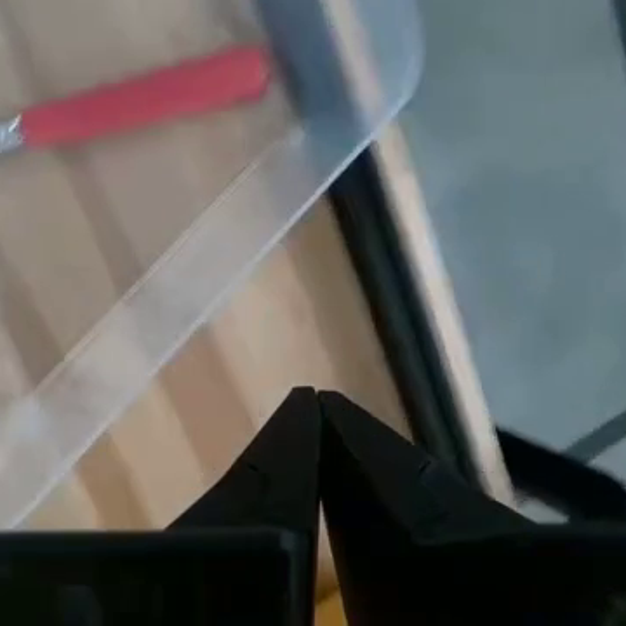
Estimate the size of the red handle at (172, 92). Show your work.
Physical size ~ 10.0 cm
Edge pixels: (22, 133), (269, 67)
Size in the image = sqrt((269 - 22)**2 + (133 - 67)**2) = 256 px
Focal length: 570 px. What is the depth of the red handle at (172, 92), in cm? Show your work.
Depth = focal length * physical size / size in the image = 570 * 10.0 / 256 = 22.3 cm
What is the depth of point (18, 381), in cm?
21.4
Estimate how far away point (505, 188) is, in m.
1.297
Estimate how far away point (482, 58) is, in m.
1.254
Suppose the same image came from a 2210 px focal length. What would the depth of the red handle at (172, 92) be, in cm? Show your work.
Depth = focal length * physical size / size in the image = 2210 * 10.0 / 256 = 86.3 cm
